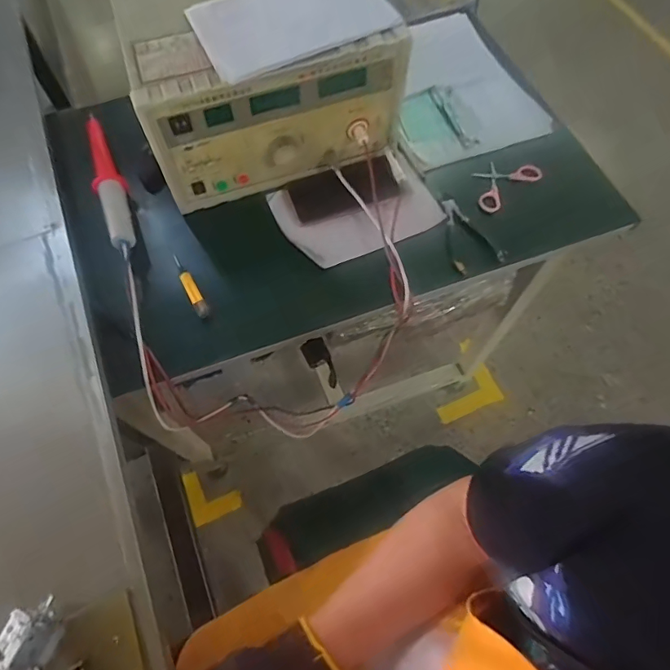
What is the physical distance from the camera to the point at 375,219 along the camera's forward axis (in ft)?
2.064

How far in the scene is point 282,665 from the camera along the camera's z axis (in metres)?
0.390

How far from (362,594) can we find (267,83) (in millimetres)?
531

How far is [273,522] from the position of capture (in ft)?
4.083

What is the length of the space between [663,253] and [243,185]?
1328 mm

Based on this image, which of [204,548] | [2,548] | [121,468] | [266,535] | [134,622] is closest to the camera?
[134,622]

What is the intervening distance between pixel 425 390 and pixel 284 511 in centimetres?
49.6

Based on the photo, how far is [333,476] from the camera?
128.5cm

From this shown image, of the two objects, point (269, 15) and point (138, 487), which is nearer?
point (269, 15)

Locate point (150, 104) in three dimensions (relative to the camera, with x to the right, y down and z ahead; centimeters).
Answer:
(-20.2, -25.1, 50.8)

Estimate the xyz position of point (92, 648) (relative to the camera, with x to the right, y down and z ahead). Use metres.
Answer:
(-0.209, 0.270, 0.401)

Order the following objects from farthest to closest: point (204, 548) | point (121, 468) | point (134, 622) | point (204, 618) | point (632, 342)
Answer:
point (632, 342)
point (204, 548)
point (204, 618)
point (121, 468)
point (134, 622)

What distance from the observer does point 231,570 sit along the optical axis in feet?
3.724

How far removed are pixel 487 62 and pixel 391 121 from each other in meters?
0.308

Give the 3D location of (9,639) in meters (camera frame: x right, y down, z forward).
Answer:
(-0.259, 0.241, 0.367)

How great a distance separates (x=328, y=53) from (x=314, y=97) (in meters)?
0.051

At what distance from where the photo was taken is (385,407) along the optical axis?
53.23 inches

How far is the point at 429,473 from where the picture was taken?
127.5 cm

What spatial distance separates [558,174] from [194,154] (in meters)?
0.515

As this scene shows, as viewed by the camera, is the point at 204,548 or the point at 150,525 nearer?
the point at 150,525

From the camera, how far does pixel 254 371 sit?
1.350 metres

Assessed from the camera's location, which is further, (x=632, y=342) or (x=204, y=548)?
(x=632, y=342)

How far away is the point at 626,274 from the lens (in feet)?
5.290
